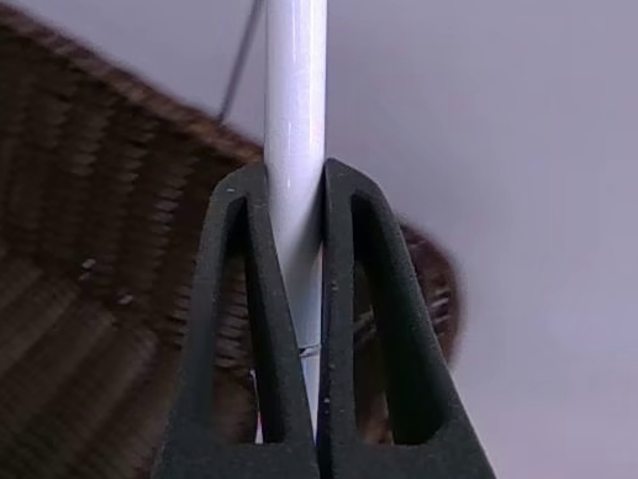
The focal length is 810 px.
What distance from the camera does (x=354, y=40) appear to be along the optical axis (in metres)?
0.300

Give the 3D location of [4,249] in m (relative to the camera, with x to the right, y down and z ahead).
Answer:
(-0.156, 0.005, 0.381)

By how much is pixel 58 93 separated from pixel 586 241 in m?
0.221

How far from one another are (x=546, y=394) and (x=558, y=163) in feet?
0.314

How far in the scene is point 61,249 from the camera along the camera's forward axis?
1.212ft

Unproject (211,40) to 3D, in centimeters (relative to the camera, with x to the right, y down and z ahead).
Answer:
(-4.5, -8.3, 33.1)

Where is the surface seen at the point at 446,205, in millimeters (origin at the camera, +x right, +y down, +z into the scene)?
(47, -13, 312)

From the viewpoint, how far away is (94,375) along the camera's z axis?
0.343 meters

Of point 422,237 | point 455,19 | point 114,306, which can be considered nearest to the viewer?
point 455,19

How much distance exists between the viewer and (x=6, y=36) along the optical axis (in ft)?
1.114

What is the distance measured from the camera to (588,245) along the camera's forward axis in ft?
0.978

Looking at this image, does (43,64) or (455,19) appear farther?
(43,64)

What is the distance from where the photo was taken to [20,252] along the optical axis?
37.9 cm

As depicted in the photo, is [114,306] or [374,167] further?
[114,306]

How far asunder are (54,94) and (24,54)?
0.022 metres

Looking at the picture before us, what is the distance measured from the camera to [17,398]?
0.319 meters

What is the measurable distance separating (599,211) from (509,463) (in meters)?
0.121

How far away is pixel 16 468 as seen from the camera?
0.964 feet

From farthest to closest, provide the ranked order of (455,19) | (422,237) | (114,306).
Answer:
(114,306) → (422,237) → (455,19)

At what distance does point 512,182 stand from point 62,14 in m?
0.211

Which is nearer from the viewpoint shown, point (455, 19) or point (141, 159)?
point (455, 19)

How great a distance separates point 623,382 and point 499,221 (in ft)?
0.250

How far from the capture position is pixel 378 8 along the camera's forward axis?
0.291m
